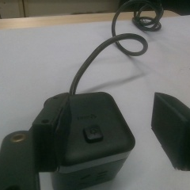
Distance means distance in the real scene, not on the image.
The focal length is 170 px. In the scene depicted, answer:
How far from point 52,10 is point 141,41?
55.58 inches

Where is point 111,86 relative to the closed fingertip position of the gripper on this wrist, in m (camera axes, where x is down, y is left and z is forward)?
(-0.020, -0.014, 0.140)

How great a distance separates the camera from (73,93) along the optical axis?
0.645 feet

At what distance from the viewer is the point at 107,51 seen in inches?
12.69

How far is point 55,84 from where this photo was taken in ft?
0.783

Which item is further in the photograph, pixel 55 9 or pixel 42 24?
pixel 55 9

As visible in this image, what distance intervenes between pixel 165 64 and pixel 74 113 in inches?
9.97

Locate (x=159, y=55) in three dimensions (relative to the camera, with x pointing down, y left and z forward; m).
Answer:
(-0.078, -0.129, 0.343)

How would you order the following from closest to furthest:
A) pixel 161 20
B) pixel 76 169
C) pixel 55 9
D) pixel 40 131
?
pixel 40 131 < pixel 76 169 < pixel 161 20 < pixel 55 9

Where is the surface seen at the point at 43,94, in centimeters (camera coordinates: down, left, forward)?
(0.0, 6.7, 22.2)

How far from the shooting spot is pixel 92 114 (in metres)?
0.134

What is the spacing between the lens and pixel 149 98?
248 millimetres

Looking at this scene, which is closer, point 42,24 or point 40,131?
point 40,131

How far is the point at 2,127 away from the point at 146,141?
0.158 metres

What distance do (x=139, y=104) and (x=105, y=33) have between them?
206mm

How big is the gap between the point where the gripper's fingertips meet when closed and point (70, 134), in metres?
0.033

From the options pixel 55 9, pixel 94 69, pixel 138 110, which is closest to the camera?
pixel 138 110

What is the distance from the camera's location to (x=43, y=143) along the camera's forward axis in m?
0.072

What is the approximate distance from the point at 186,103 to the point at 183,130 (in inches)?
8.12

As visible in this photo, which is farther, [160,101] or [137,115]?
[137,115]

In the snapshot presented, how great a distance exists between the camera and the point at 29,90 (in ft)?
0.731

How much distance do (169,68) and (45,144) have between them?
297 mm

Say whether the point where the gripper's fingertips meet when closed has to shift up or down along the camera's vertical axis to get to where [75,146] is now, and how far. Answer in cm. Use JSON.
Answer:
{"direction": "down", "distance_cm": 2.6}

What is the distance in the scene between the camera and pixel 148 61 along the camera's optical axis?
0.321 m

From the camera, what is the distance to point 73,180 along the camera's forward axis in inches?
4.93

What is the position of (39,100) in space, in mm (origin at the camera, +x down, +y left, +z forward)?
(6, 69, 214)

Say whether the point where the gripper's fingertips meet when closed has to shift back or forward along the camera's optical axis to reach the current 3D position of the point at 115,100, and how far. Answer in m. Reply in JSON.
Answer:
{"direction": "forward", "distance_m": 0.120}
